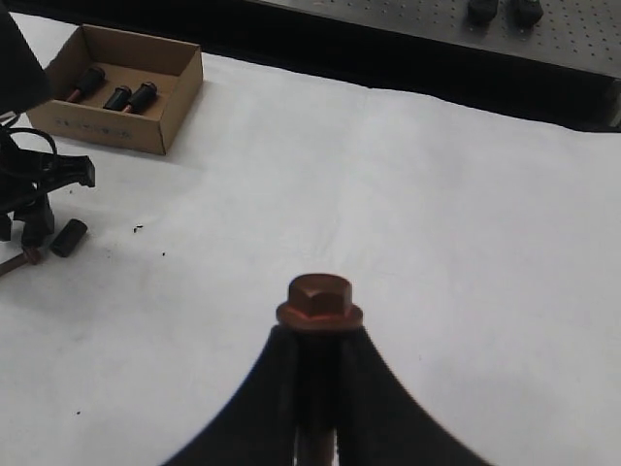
Who's closer to the camera, the copper hex-head bolt at pixel (317, 306) or the cardboard box?

copper hex-head bolt

How wide is the copper hex-head bolt at pixel (317, 306) where the fingers would close on it? [mm]

16

